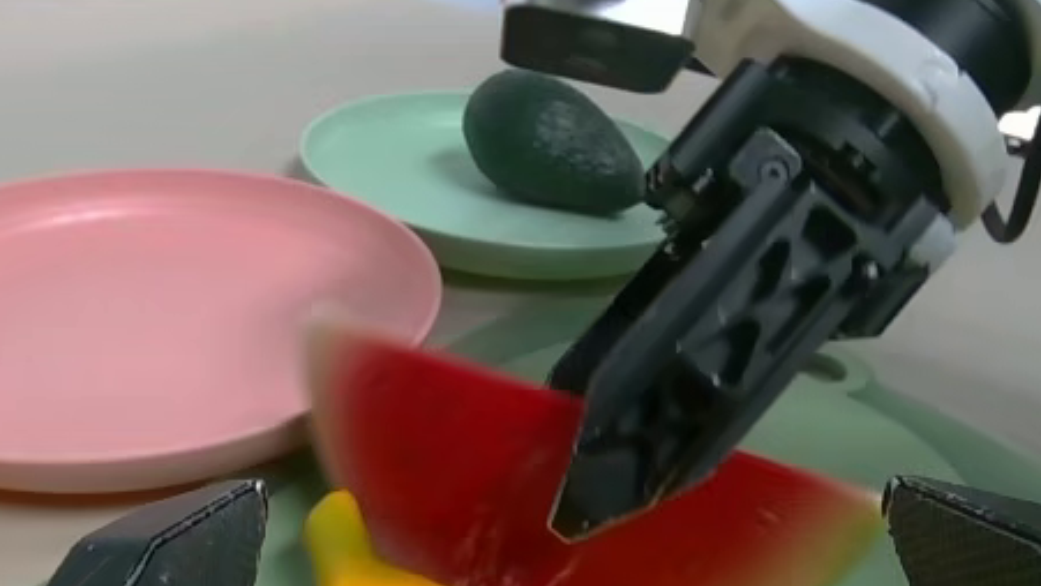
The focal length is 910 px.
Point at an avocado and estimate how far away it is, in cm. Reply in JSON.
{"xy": [545, 144], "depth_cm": 40.2}
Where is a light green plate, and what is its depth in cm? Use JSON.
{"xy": [391, 151], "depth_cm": 45.1}
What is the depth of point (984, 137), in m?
0.182
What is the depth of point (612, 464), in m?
0.173
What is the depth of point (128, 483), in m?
0.235
